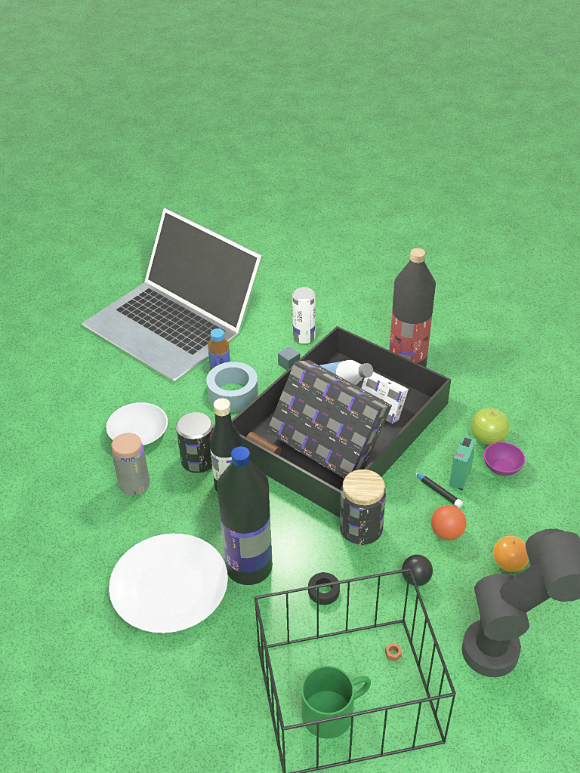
> How far do you reckon the jar seen at (130, 463) is from the marker seen at (440, 490)? Reply in plain English.
Roughly 0.61 meters in a straight line.
> Could you estimate how far the spot at (99, 109) is from the camera? Reply in plain English.
Maybe 3.08 meters.
> Compare the spot at (430, 371) with the ball seen at (448, 522): which one is closer to the camera? Reply in plain English.
The ball seen at (448, 522) is closest.
> Can you tell how far the jar seen at (130, 463) is from the camera? Reply in plain English.
The depth is 1.81 meters.
> From this vantage point, how far off is the bottle seen at (412, 309)? Reply in plain English.
About 1.99 meters from the camera.
